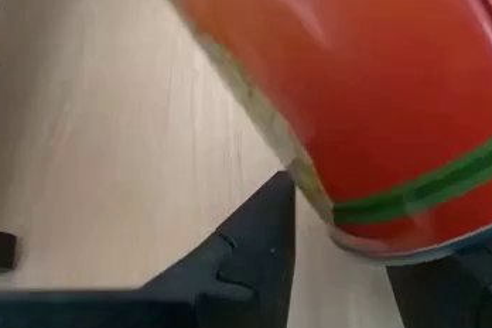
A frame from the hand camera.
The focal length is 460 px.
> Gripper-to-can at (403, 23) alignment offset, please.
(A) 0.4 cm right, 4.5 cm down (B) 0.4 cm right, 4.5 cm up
(B)
